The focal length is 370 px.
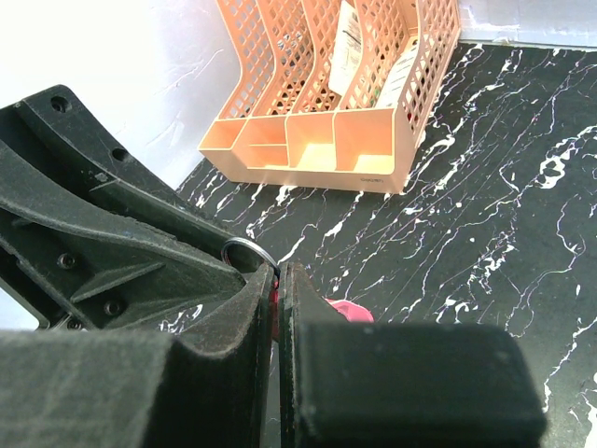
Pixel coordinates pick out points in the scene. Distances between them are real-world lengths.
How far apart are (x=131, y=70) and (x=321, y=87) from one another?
339 mm

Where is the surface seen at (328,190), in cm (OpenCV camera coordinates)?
(4.3, -5.3, 53.0)

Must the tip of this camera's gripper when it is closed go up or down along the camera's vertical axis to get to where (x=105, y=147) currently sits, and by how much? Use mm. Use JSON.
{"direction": "up", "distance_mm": 53}

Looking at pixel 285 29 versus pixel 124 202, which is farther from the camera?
pixel 285 29

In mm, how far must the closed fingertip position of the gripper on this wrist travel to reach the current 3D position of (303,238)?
357

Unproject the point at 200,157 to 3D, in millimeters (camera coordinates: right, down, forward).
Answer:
(-203, -143, 750)

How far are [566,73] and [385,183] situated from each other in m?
0.255

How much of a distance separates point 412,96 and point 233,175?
0.313m

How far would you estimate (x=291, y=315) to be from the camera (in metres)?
0.092

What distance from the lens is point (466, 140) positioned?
0.460 meters

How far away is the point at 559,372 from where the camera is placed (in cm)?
29.8

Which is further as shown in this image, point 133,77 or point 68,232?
point 133,77

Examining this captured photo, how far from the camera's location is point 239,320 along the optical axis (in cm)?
8.5

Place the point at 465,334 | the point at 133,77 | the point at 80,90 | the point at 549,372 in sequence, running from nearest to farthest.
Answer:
the point at 465,334 < the point at 549,372 < the point at 80,90 < the point at 133,77

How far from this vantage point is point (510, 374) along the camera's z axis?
3.1 centimetres

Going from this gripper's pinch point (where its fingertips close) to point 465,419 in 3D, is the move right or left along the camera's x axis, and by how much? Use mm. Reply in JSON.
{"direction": "right", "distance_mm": 21}

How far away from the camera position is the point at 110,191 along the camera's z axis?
159mm

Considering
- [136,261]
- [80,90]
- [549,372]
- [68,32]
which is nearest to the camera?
[136,261]

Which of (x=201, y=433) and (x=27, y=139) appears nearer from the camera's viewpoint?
(x=201, y=433)

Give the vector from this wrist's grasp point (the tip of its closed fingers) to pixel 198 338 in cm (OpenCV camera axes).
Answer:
(-1.2, 0.5, -7.7)

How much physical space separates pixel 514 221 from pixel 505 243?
0.088 ft

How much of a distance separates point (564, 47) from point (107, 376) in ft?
2.003

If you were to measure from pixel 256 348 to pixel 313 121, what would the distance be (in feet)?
1.497

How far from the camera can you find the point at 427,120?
509mm

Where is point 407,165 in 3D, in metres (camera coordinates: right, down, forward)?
(0.139, -0.079, 0.471)

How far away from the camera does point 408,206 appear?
453 mm

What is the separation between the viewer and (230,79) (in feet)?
2.442
